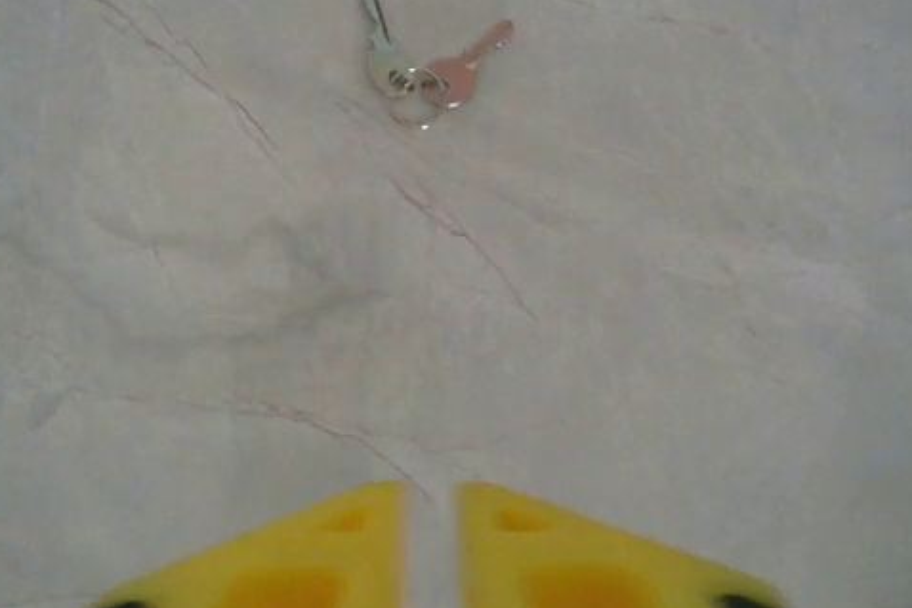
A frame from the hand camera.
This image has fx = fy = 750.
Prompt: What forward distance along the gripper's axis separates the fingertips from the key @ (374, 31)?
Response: approx. 12.8 cm

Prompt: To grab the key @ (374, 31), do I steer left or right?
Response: left

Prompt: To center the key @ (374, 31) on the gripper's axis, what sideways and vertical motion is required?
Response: left 1.3 cm, then up 3.6 cm

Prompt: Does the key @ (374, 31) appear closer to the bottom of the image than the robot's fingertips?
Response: no

